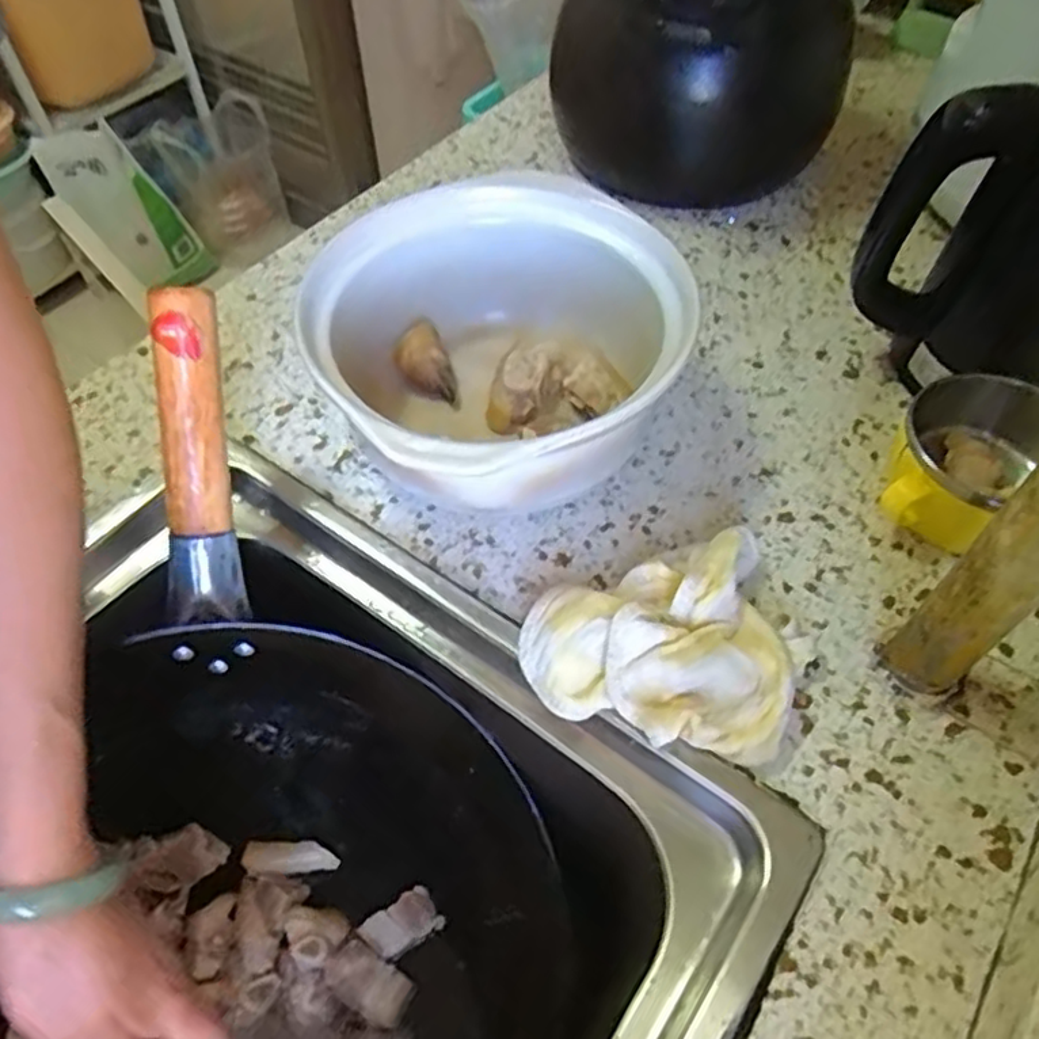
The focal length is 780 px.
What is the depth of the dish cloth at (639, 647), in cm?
38.0
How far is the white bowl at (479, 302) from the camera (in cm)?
44.3
